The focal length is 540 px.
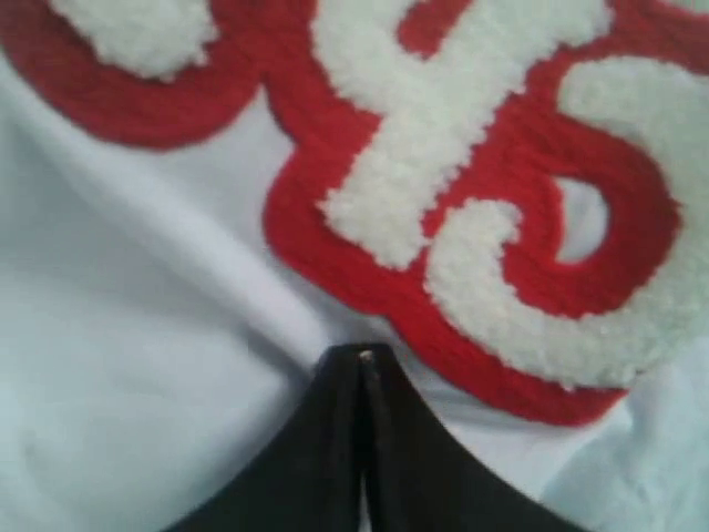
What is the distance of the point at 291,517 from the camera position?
0.06 metres

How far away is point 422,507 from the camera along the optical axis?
2.44 inches

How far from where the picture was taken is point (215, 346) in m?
0.11

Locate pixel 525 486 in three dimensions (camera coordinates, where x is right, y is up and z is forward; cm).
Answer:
(4.1, -5.8, 13.0)

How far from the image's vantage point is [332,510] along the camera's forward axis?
2.44 inches

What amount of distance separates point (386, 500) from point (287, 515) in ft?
0.04

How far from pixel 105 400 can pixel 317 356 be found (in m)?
0.04

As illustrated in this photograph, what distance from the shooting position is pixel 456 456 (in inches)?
2.95

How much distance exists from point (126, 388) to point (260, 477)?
1.84 inches

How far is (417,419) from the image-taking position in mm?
85

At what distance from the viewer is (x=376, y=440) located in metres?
0.08

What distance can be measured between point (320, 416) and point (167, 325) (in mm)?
37

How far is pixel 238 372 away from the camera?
10.8 centimetres

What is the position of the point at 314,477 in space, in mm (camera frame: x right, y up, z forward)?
(-5, -30, 70)

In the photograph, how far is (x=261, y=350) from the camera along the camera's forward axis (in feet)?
0.36

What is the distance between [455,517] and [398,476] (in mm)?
11

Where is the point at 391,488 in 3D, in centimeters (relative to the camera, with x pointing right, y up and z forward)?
(0.5, -3.0, 6.7)
